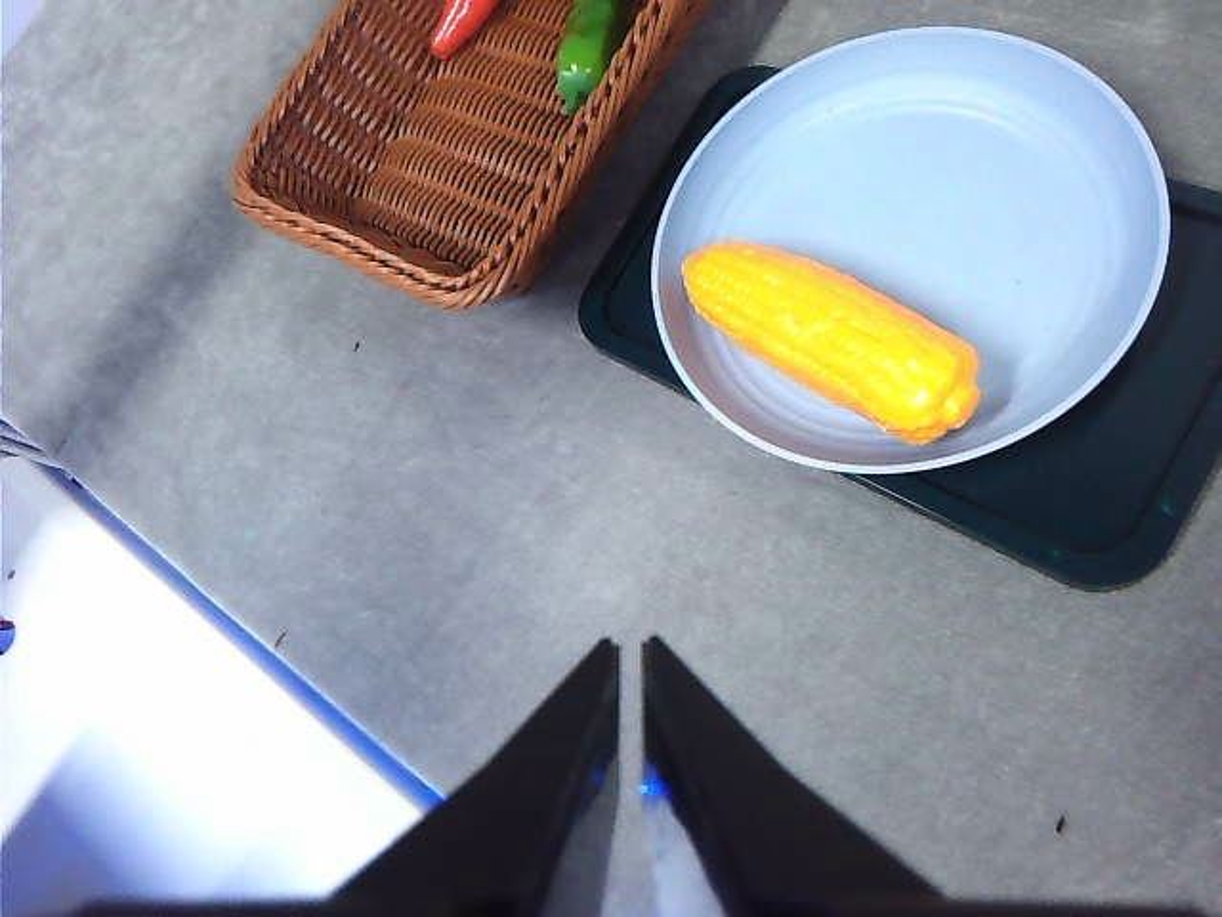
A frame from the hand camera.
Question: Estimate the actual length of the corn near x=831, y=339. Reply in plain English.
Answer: Approximately 0.130 metres.

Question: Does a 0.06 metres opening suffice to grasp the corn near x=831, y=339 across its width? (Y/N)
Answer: Y.

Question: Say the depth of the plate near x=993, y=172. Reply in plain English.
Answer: The depth is 0.364 metres.

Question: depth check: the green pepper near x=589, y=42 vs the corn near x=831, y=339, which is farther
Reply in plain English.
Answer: The green pepper is more distant.

